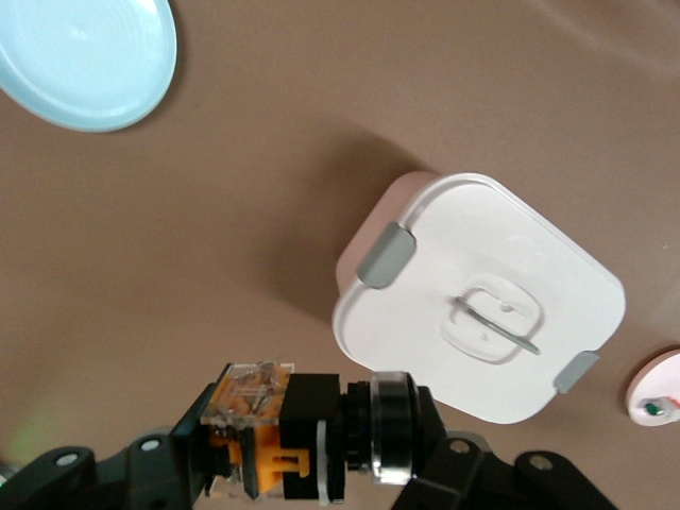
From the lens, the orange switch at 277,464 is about 12.0 cm away.
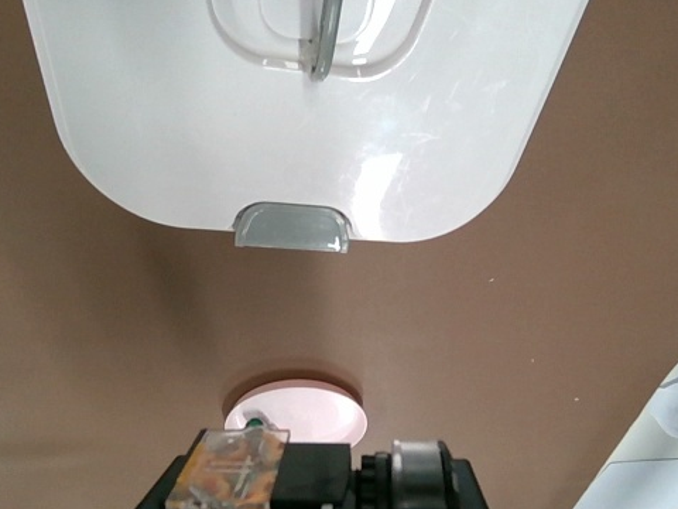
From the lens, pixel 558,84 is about 43.0 cm away.
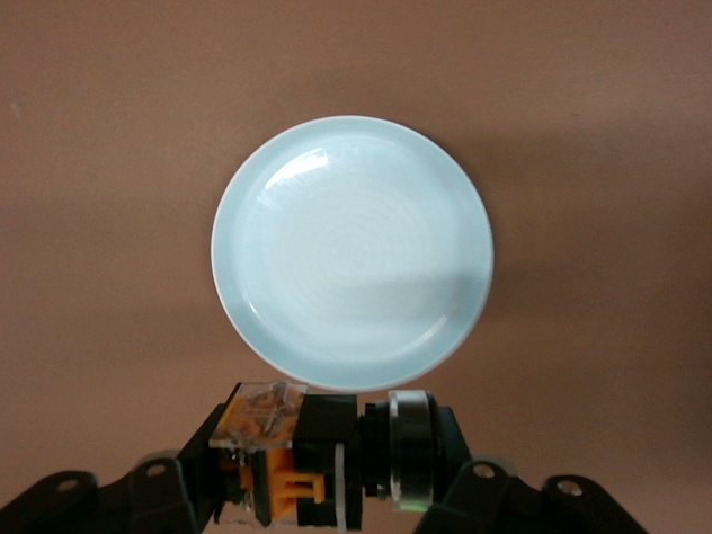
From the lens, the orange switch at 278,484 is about 12.0 cm away.
